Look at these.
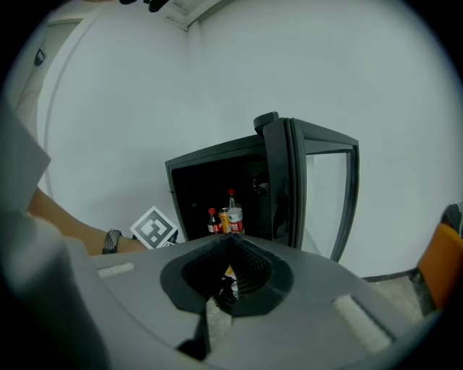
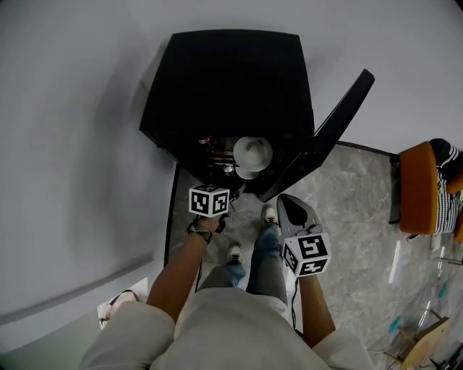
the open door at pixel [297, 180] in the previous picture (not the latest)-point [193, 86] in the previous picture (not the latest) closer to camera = open door at pixel [297, 180] in the previous picture (not the latest)
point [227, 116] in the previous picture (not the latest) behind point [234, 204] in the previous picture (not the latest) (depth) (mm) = 182
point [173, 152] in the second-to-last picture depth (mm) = 671
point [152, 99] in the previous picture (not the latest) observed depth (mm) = 532
